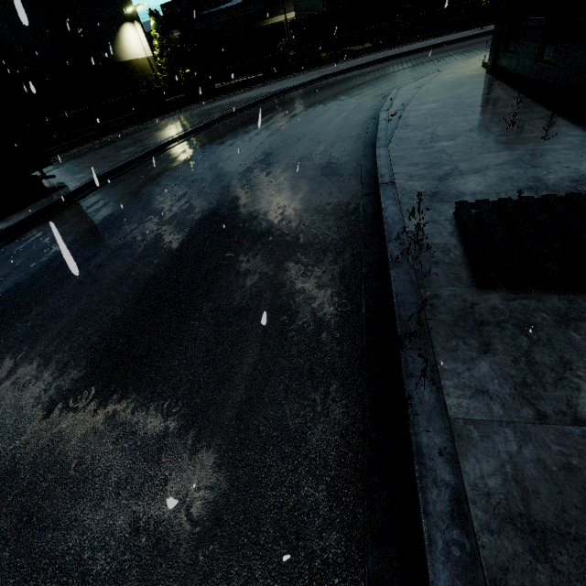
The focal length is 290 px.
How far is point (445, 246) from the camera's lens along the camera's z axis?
14.2 ft

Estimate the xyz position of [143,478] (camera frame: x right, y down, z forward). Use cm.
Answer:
(-150, 186, 294)

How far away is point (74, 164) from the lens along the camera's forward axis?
15688 millimetres

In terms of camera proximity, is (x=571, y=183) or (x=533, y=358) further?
(x=571, y=183)

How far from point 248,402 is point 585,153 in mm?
7651

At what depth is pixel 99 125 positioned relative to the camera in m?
27.6

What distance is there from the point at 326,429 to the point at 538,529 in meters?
1.65

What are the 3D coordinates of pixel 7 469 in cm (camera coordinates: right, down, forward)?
(-322, 199, 330)

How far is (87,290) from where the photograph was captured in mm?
5941

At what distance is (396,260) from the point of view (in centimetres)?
428

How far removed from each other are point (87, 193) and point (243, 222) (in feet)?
28.0

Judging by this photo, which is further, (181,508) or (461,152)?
(461,152)

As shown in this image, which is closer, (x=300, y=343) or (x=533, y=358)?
(x=533, y=358)

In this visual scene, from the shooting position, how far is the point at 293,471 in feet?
8.93

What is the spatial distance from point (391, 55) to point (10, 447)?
3398 cm

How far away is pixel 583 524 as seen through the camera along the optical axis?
1909mm

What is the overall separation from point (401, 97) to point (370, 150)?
19.1 ft

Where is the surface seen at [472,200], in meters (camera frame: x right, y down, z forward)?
(3.17, -1.64, 5.17)

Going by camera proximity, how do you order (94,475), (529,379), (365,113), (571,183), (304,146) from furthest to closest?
1. (365,113)
2. (304,146)
3. (571,183)
4. (94,475)
5. (529,379)

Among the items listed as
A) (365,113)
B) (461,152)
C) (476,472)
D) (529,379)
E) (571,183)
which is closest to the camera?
(476,472)

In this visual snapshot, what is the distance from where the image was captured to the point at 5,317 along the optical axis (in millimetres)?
5785

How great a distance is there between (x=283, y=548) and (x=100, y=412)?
8.93ft

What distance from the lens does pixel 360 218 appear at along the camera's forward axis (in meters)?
5.99
